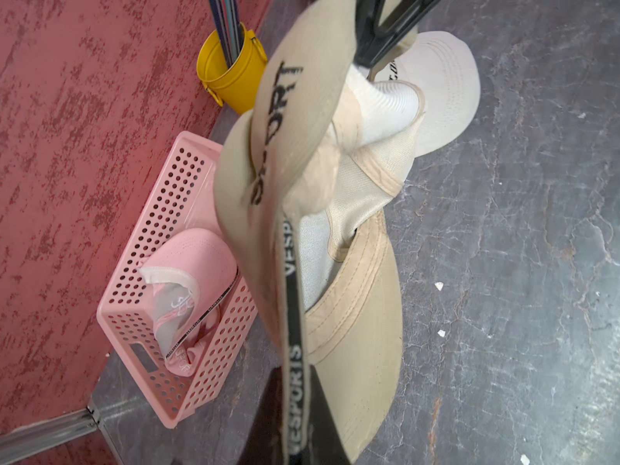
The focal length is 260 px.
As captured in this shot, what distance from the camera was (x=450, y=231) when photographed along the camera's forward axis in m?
0.321

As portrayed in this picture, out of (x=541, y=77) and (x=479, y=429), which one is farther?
(x=541, y=77)

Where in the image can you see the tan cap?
(309, 101)

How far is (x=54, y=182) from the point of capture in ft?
1.202

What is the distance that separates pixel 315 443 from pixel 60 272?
554 mm

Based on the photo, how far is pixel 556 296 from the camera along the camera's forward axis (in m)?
0.274

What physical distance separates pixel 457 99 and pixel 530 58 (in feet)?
0.294

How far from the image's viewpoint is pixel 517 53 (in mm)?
332

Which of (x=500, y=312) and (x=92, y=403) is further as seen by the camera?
(x=92, y=403)

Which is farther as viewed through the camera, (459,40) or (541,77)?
(459,40)

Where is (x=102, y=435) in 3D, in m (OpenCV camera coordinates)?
(-0.427, 0.391, 0.510)

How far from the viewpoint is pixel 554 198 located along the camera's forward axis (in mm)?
291

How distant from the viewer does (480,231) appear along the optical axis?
0.310 metres

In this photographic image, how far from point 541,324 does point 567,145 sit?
0.178m

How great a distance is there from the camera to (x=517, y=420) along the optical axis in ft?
0.876

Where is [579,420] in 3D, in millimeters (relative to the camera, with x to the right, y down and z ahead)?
(239, 157, 252)

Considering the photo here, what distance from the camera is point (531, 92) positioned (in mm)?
318

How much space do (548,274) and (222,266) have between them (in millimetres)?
409
